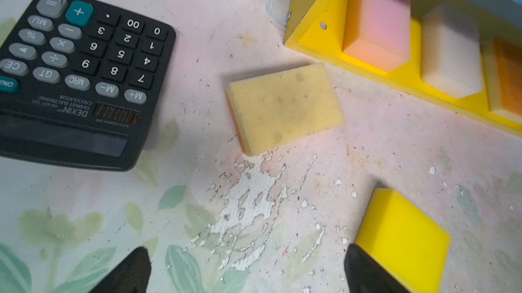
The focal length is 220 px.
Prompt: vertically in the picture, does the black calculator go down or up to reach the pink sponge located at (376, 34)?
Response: up

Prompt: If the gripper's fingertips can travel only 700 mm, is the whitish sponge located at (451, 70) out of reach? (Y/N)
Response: N

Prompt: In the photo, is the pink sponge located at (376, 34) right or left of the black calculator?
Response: right

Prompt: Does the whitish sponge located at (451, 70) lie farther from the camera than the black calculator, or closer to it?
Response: farther

